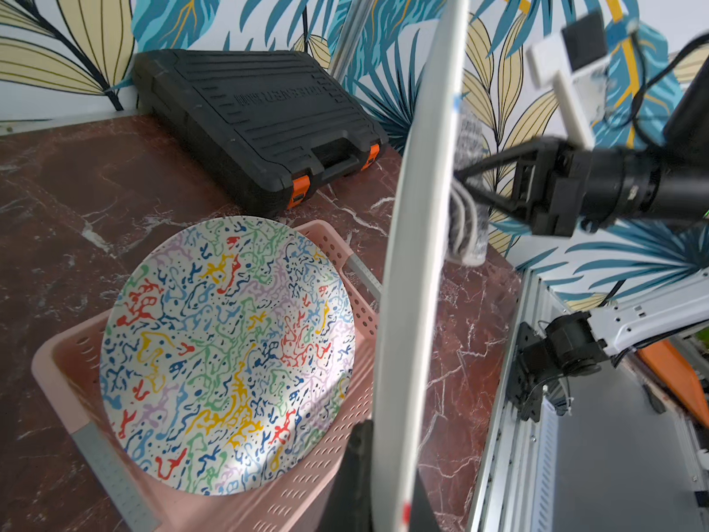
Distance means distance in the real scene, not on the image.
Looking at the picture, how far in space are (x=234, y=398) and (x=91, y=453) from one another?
0.109 m

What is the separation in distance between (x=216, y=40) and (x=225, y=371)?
52.8cm

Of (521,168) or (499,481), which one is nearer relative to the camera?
(521,168)

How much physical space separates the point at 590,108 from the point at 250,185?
385mm

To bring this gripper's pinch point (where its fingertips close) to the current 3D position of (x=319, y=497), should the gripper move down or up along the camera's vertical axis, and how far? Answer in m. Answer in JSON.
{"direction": "down", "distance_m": 0.177}

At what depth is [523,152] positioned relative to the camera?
243 mm

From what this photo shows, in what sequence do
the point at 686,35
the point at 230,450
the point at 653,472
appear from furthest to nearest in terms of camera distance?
the point at 653,472, the point at 686,35, the point at 230,450

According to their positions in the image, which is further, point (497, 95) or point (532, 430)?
point (497, 95)

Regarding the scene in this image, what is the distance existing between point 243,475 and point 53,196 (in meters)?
0.359

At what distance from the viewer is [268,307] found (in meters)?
0.341

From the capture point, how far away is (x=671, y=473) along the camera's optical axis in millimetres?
593

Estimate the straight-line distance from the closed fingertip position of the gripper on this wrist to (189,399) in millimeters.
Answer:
246

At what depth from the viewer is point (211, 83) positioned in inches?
18.51

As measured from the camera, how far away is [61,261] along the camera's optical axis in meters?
0.334

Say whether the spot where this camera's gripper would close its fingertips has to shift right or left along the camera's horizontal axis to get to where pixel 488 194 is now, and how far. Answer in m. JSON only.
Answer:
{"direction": "right", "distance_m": 0.121}

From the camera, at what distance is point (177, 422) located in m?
0.269

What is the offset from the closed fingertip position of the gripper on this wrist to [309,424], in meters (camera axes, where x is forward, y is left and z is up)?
(0.252, 0.058, -0.120)

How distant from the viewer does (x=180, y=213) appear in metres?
0.421

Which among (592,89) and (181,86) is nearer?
(592,89)

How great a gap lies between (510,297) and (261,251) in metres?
0.589

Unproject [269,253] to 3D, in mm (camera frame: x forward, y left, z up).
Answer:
(354, 97, 14)

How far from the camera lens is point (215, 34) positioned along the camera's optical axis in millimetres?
522

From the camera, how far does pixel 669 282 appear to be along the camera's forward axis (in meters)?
0.630

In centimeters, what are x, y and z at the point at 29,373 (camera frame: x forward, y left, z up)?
(28.0, 28.0, -8.7)

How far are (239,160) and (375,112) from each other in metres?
0.539

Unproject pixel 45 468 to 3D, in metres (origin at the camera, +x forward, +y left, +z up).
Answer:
(0.255, 0.243, -0.150)

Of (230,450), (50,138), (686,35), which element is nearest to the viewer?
(230,450)
